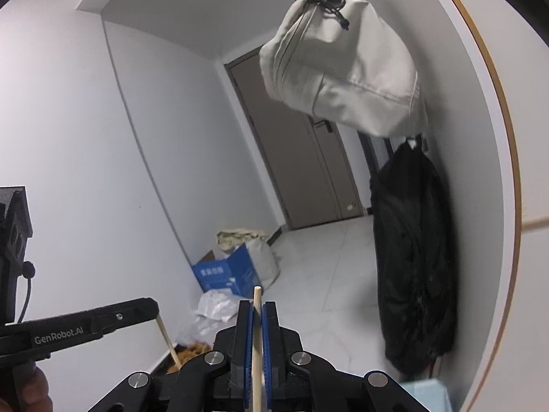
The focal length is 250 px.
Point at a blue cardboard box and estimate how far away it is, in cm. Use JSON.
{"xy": [234, 272], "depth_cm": 141.6}
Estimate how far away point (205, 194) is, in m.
1.757
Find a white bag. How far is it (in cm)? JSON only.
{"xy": [356, 77], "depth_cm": 24.4}
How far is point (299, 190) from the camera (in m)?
2.524
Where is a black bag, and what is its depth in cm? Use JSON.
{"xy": [412, 220], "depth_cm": 31.2}
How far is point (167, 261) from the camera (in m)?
1.350
